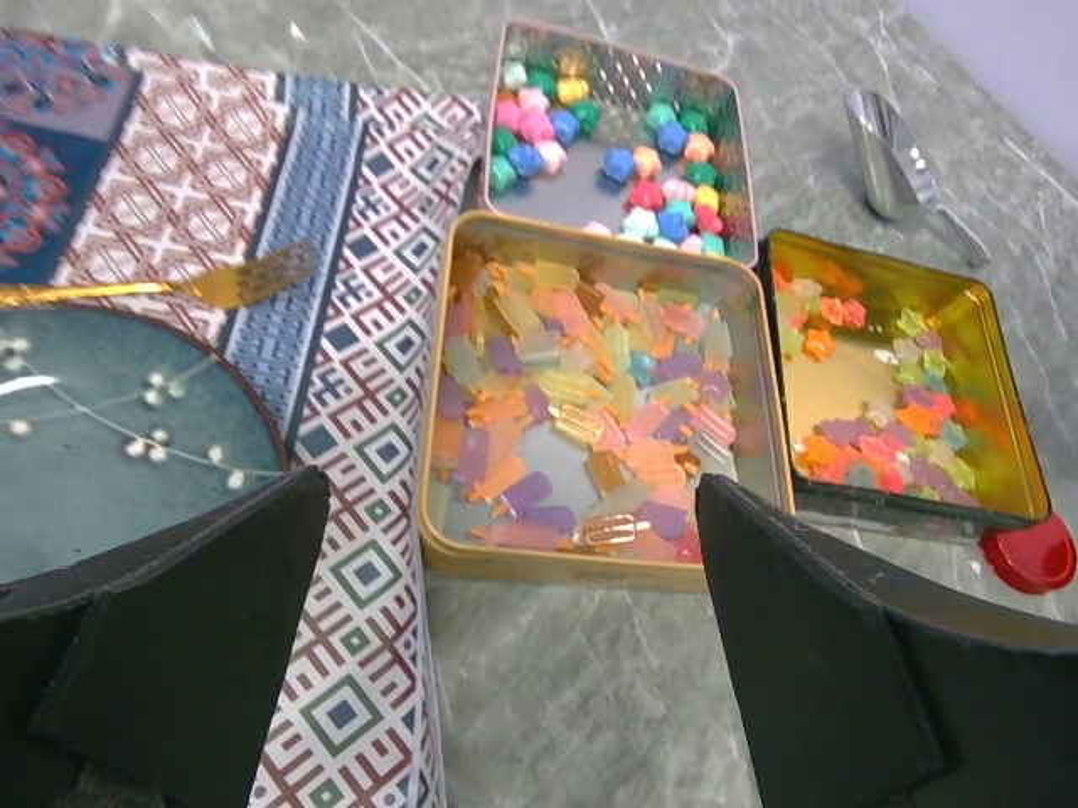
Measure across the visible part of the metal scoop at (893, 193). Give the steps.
Real size ≈ 5.1 cm
Edges: (871, 208), (930, 170)
Size in the image = √((930 − 871)² + (208 − 170)²) = 70 px
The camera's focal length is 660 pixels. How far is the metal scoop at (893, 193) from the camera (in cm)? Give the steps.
Depth = focal length × real size / size in the image = 660 × 5.1 / 70 = 48.1 cm
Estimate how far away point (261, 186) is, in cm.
38.6
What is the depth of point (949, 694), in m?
0.058
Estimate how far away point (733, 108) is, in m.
0.461
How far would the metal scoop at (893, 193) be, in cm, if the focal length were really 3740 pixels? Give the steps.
Depth = focal length × real size / size in the image = 3740 × 5.1 / 70 = 272.5 cm
